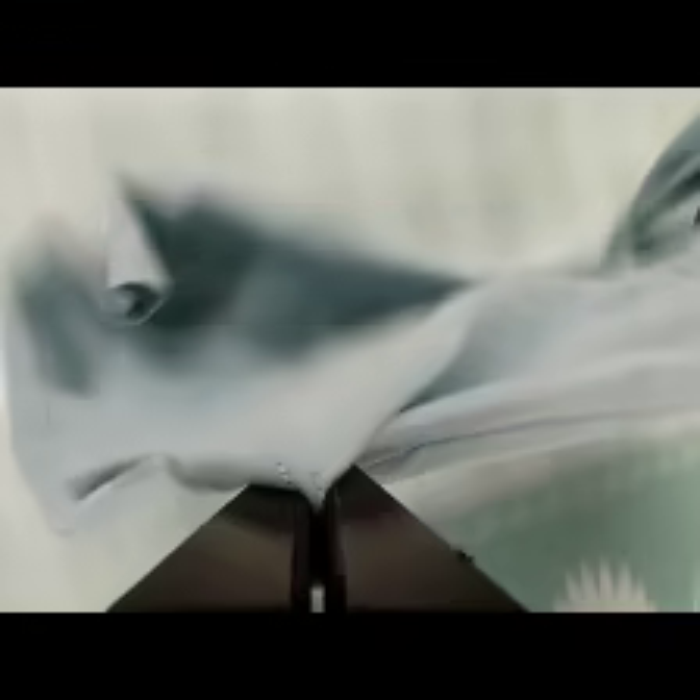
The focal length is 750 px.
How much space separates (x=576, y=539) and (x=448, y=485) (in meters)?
0.13

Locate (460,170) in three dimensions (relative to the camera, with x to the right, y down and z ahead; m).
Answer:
(0.113, -0.160, 0.627)

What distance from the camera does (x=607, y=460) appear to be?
650mm

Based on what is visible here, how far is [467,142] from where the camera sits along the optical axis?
632 millimetres

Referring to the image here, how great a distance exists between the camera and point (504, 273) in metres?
0.63

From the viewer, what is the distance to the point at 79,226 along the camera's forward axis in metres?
0.49

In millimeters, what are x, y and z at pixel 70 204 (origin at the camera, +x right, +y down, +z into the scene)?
(-168, -104, 495)

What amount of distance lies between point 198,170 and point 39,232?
12.1cm

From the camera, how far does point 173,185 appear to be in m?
0.53

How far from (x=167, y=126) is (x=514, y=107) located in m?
0.31

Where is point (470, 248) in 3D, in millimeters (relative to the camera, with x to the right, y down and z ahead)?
(120, -95, 624)

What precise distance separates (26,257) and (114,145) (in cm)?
10.4

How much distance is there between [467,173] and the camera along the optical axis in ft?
2.07

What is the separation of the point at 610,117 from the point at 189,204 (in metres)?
0.43

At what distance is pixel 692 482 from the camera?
2.242 ft

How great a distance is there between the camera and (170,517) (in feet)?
1.61

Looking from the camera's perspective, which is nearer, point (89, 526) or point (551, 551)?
point (89, 526)

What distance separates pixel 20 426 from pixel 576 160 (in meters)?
0.52

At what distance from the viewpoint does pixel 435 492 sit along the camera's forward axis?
22.76 inches

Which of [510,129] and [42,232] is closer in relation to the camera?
[42,232]
